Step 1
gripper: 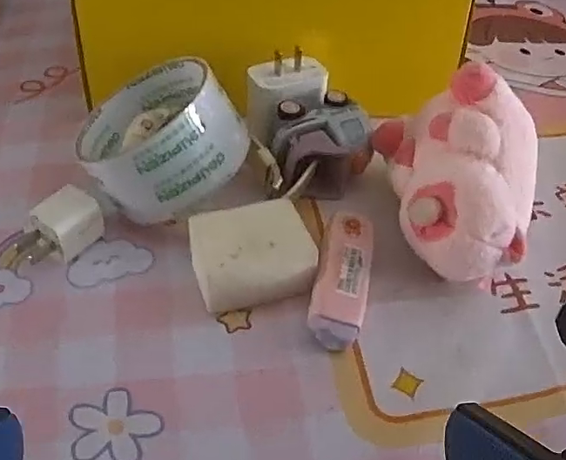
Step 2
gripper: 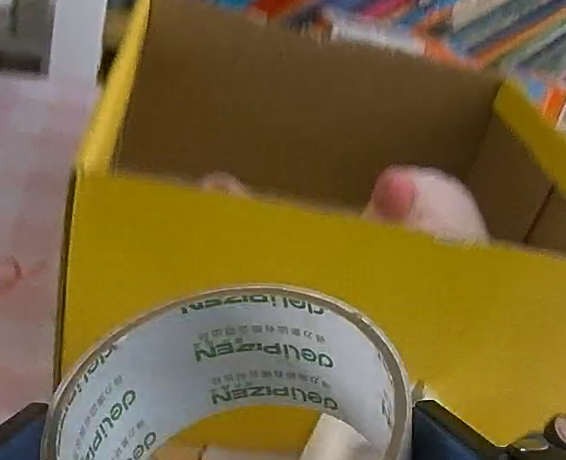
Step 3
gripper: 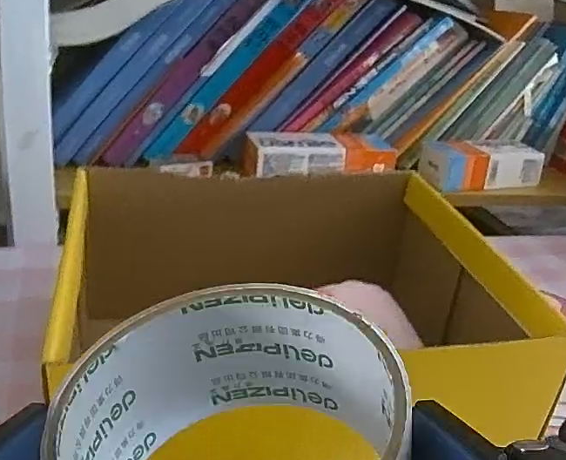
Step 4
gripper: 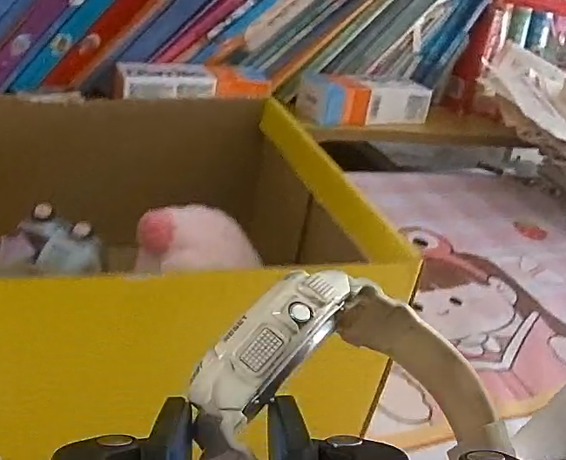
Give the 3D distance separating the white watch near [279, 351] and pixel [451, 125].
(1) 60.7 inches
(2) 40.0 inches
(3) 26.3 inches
(3)
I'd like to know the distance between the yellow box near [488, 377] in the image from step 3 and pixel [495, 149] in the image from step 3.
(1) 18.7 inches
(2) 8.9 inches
(1)
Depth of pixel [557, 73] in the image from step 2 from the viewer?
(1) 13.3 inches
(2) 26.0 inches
(2)
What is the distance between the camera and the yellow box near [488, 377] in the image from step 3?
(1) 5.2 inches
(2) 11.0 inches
(2)
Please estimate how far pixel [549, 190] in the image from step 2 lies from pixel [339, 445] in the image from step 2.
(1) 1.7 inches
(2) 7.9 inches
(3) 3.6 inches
(2)
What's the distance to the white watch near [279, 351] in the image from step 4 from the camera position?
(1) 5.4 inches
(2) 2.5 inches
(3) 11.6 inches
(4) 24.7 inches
(1)
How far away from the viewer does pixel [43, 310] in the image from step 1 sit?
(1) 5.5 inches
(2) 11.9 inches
(2)
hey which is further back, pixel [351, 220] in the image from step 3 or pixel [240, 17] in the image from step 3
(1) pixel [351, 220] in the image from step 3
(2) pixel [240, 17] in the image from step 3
(2)
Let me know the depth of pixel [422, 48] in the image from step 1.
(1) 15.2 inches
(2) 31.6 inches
(1)
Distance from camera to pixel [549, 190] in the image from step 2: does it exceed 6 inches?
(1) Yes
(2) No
(1)
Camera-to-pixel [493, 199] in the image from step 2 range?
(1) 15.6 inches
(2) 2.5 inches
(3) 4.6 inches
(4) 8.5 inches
(1)
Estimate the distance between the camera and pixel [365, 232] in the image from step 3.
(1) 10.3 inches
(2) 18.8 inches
(2)
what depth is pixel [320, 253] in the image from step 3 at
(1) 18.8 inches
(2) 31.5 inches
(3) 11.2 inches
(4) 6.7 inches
(1)
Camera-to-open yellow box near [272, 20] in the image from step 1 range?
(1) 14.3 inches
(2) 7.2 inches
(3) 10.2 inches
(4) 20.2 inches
(1)
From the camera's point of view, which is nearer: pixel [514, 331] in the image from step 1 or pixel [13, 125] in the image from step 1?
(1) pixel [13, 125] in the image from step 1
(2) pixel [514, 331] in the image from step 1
(2)
